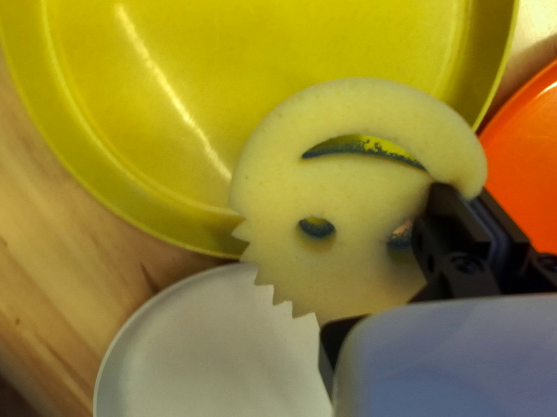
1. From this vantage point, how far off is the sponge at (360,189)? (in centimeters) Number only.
14.8
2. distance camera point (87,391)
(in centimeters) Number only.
29.9
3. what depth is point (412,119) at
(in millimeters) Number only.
134
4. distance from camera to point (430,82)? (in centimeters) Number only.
22.1
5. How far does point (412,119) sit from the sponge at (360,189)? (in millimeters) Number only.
30
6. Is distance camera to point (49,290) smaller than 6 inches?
no
